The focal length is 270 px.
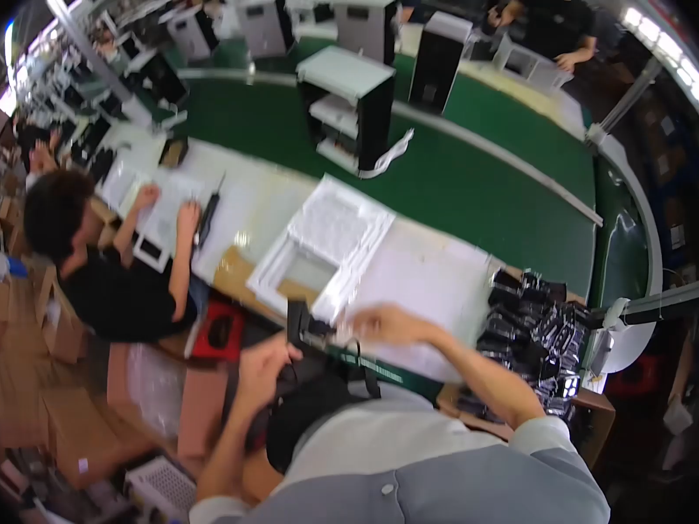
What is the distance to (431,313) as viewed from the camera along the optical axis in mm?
702

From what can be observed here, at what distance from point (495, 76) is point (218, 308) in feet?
5.86

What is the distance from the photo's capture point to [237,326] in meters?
1.35

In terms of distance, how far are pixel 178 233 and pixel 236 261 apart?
9.98 inches

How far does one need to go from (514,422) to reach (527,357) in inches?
13.72

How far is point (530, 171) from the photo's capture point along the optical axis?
79.9 cm

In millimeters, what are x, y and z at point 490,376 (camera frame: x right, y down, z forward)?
(223, 180, 356)

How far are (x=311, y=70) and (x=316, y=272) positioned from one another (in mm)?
530

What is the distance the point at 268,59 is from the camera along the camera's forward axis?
109.5cm

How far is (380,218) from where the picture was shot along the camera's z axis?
2.193ft

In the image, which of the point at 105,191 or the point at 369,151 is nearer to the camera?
the point at 369,151

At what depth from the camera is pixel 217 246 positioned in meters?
0.79

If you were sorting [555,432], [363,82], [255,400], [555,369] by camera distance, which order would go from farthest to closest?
[555,369] → [363,82] → [255,400] → [555,432]

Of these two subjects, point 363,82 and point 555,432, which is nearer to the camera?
point 555,432

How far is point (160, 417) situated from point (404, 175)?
162.9 centimetres

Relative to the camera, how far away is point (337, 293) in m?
0.63

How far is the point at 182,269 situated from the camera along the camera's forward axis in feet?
2.40

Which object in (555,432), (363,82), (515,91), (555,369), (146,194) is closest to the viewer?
(555,432)

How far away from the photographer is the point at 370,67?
0.49m

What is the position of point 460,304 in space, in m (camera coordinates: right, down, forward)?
(0.310, 0.117, 0.704)

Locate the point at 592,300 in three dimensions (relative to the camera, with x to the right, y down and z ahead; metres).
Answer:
(0.915, 0.140, 0.695)

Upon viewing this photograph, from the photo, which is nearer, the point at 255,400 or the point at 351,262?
the point at 255,400

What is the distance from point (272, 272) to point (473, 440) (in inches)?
22.62
